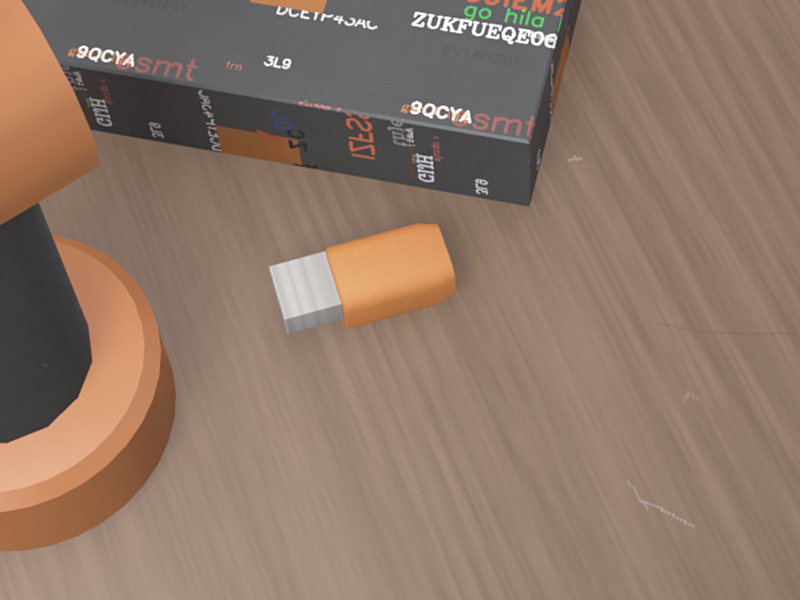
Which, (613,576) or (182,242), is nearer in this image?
(613,576)

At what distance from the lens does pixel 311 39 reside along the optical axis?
592 mm

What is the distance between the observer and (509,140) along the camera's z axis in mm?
570

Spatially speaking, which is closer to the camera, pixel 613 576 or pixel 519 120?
pixel 613 576

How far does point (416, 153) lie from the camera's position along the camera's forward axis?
589 millimetres

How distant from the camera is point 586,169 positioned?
60.6cm

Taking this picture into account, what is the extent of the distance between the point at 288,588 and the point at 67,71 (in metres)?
0.176

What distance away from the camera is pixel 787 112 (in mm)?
612

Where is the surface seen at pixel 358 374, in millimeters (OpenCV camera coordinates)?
(-12, 22, 574)

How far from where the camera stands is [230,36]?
23.42 inches

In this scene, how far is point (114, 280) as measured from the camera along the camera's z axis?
1.817 feet

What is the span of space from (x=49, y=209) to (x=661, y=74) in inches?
7.88

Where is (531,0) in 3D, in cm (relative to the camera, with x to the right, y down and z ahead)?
(4.0, -9.2, 59.5)

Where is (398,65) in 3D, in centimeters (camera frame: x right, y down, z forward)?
(0.0, -7.1, 58.6)

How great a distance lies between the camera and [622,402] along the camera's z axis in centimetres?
56.4

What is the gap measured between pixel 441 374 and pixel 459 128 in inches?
2.88

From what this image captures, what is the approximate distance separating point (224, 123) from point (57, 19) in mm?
62

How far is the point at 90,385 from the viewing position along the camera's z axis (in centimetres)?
53.7

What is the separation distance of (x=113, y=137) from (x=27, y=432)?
12.9 centimetres

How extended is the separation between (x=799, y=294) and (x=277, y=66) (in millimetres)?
172
